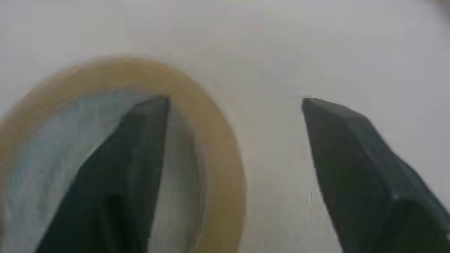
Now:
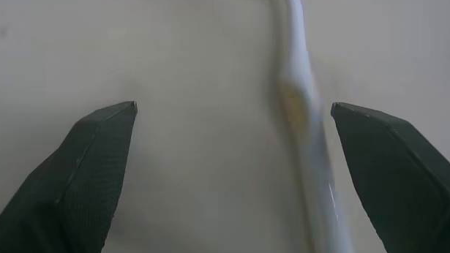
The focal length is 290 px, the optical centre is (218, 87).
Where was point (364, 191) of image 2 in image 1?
on the gripper
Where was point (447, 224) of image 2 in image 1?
on the gripper
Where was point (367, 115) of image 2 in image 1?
on the gripper
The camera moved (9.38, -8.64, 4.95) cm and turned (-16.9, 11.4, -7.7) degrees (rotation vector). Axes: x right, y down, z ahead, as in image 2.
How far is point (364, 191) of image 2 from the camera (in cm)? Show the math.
In image 1: it moves with the camera, so can't triangulate
Depth: about 8.0 cm
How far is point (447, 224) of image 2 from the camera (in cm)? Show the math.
In image 1: it moves with the camera, so can't triangulate
Depth: about 5.4 cm
